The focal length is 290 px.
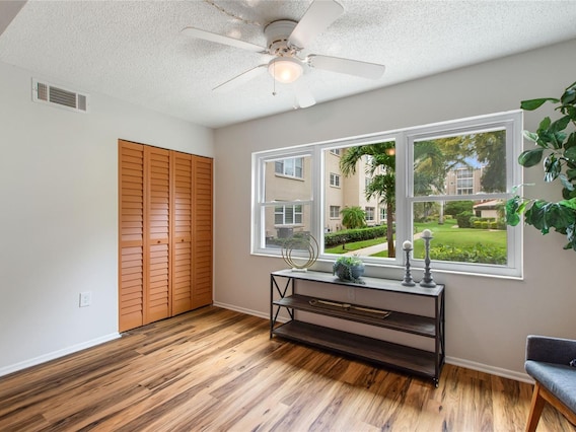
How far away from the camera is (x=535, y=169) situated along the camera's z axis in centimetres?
208

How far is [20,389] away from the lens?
2226 mm

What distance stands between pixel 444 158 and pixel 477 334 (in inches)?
59.3

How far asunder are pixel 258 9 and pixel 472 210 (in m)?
2.24

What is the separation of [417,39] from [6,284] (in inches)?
144

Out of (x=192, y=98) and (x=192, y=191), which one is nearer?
(x=192, y=98)

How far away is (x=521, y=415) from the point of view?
1.78 m

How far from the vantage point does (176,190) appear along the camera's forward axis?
146 inches

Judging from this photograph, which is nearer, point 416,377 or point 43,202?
point 416,377

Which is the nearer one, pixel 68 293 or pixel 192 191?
pixel 68 293

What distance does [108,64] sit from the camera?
2.45m

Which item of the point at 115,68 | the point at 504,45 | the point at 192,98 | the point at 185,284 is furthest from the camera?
the point at 185,284

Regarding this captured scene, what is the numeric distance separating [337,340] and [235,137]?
2.78 meters

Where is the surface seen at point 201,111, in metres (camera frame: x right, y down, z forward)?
(-1.01, -1.23, 3.47)

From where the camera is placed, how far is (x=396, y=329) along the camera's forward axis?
2.29 meters

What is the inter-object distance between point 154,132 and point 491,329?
3885 mm

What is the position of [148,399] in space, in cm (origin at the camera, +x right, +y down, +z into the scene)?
(-97, 128, 208)

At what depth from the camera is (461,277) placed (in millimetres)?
2382

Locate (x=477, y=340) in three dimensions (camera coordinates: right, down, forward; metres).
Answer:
(1.53, 1.00, 2.30)

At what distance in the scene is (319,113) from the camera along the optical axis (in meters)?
3.18

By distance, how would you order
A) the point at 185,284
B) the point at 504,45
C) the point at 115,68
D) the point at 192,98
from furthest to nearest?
the point at 185,284
the point at 192,98
the point at 115,68
the point at 504,45

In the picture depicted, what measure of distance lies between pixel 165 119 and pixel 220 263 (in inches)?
77.4

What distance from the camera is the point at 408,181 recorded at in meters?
2.73
